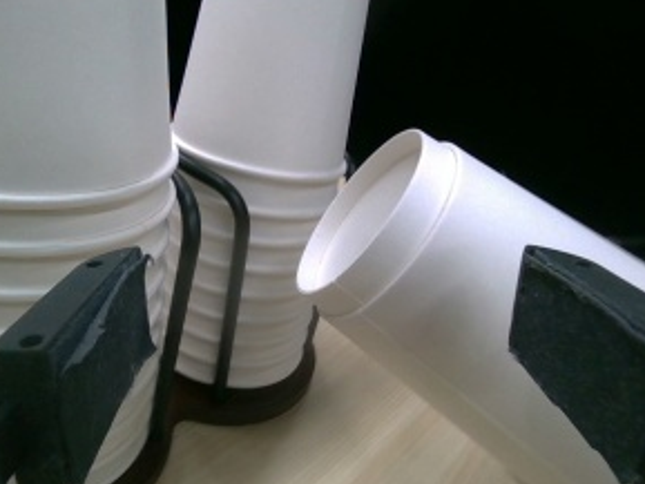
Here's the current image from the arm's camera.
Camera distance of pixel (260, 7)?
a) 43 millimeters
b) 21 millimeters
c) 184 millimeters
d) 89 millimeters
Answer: c
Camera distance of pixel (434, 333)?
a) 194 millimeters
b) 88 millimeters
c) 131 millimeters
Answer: c
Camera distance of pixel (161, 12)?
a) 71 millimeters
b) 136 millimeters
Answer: b
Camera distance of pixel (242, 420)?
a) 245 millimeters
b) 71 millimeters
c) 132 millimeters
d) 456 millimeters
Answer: a
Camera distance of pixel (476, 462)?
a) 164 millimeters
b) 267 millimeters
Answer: b
